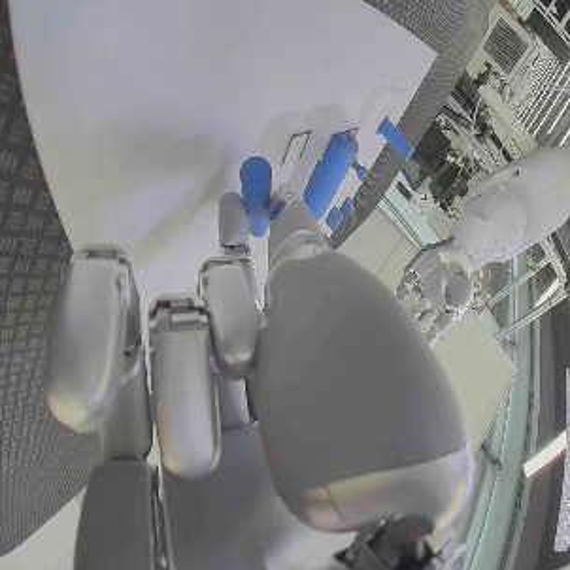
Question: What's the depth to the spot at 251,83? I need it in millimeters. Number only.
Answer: 101

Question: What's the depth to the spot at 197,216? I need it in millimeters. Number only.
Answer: 137

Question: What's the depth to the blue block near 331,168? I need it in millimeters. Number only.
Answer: 167

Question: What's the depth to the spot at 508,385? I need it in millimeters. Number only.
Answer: 1045

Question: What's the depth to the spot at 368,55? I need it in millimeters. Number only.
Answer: 148

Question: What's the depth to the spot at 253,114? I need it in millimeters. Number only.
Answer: 115

